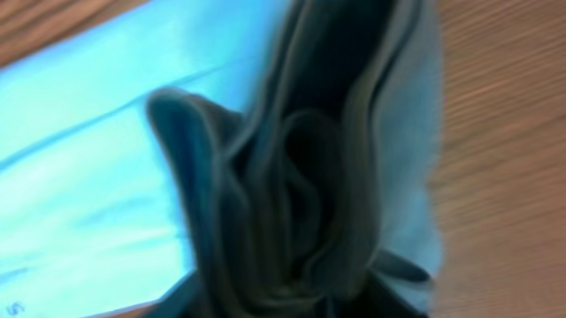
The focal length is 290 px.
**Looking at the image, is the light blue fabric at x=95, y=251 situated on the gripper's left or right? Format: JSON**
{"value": "left"}

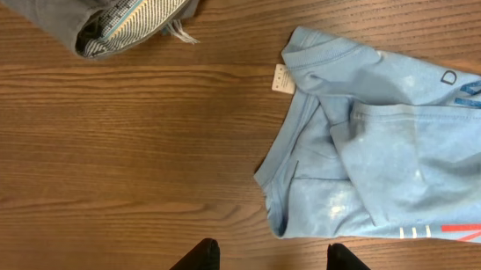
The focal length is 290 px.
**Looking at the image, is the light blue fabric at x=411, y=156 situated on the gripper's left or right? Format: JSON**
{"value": "right"}

